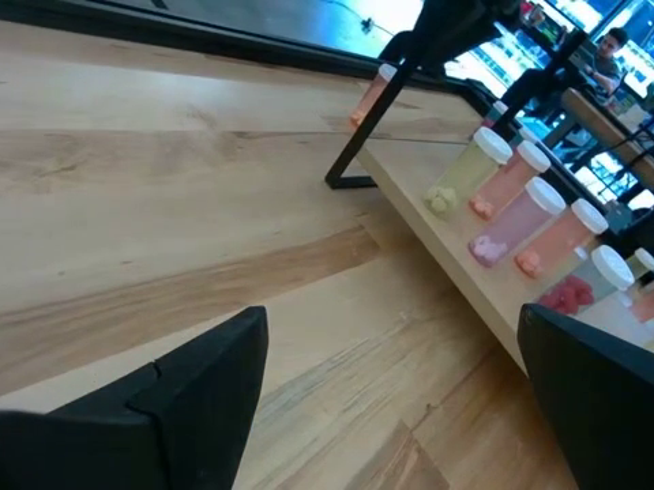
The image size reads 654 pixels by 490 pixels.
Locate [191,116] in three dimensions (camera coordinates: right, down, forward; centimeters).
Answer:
(-9.1, -8.7, 30.4)

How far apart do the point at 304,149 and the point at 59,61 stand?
16.6 centimetres

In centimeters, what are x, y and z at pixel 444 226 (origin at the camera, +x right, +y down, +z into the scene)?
(8.0, -1.2, 29.6)

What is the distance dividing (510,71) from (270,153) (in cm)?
362.1

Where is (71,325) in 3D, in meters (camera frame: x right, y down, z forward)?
(-0.100, 0.032, 0.178)

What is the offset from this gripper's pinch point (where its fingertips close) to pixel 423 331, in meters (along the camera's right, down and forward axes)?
(0.046, 0.036, 0.174)

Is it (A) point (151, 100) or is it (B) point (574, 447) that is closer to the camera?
(B) point (574, 447)

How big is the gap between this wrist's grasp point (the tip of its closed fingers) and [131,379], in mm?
61

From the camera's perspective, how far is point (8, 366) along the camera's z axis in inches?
6.28

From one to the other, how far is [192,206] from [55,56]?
128 millimetres

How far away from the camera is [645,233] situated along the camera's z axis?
59.0cm

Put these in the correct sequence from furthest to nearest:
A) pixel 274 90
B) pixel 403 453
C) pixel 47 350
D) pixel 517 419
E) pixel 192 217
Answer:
pixel 274 90, pixel 517 419, pixel 192 217, pixel 403 453, pixel 47 350

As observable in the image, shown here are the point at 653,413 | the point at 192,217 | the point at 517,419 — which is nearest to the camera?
the point at 653,413

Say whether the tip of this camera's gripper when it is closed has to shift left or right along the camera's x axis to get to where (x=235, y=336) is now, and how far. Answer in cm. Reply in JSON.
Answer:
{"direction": "left", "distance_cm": 3.4}

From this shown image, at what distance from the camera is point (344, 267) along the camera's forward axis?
28.4cm

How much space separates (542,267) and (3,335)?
312mm

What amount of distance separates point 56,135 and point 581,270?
0.297m

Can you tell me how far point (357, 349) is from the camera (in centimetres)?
24.4

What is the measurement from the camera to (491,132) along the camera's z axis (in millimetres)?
279

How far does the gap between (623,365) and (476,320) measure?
260mm

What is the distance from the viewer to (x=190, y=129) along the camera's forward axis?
293 mm

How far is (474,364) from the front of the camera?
28.7cm

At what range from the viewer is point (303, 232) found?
285mm

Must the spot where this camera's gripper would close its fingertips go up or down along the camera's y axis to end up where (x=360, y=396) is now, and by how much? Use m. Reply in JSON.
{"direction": "down", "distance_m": 0.058}

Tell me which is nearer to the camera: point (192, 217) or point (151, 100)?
point (192, 217)

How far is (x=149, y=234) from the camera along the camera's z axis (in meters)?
0.225
